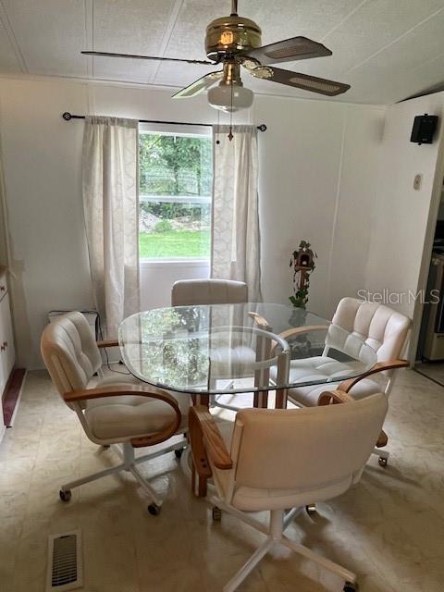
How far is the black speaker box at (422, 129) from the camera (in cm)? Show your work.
Opposite edges: (425, 113), (425, 144)
True span ≈ 25.0 cm
Apparent span = 144 - 113 = 31 px
Focal length ≈ 430 px
Distance = focal length * true span / apparent span = 430 * 25.0 / 31 = 346.8 cm
